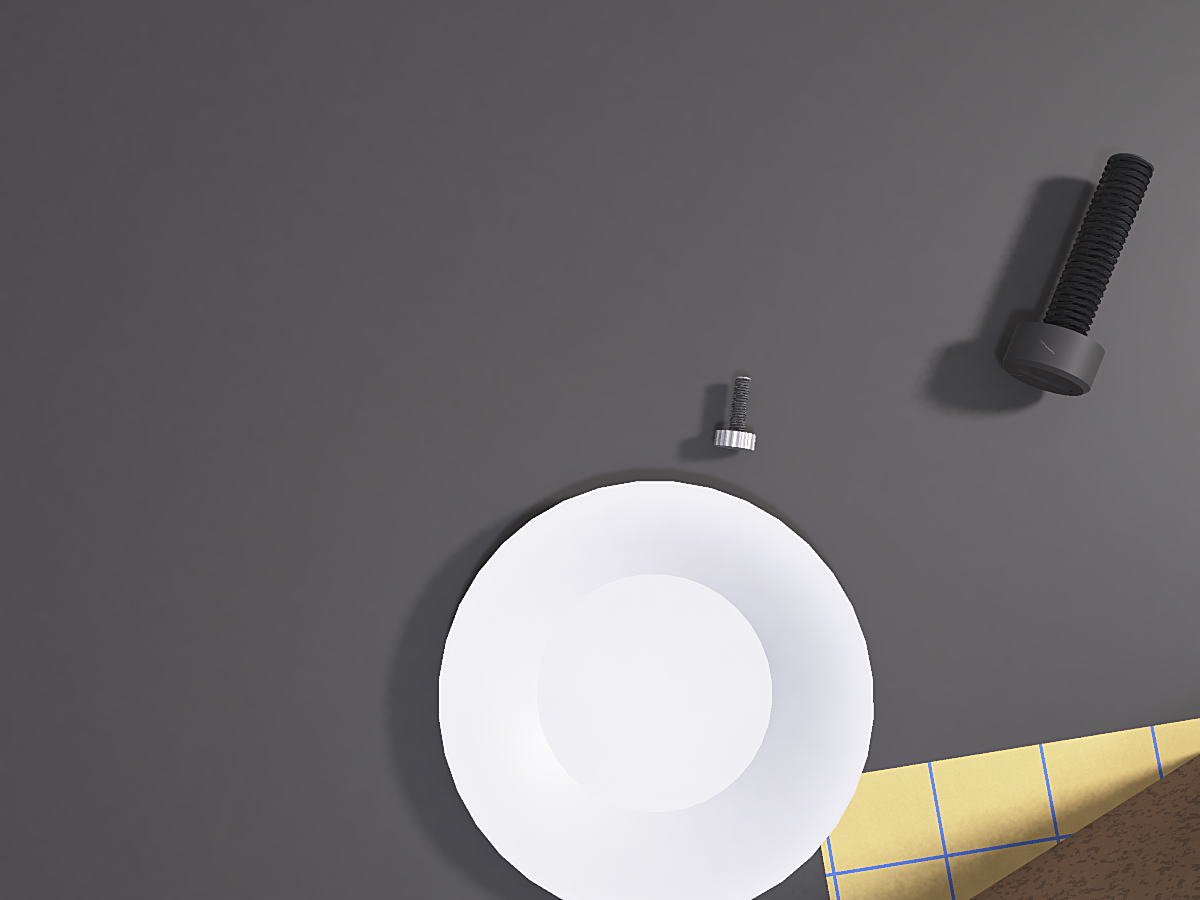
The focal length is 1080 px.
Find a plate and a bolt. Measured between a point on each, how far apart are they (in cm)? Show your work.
Plate: pixel (656, 697), depth ≈ 38.2 cm
Bolt: pixel (1080, 288), depth ≈ 37.3 cm
Difference across the image ≈ 20.5 cm
Depth difference = 38.2 - 37.3 = 0.9 cm
Distance = √(difference across the image² + depth difference²) = √(20.5² + 0.9²) = 20.5 cm
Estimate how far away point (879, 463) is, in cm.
39.1
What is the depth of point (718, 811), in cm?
37.7
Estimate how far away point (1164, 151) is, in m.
0.396
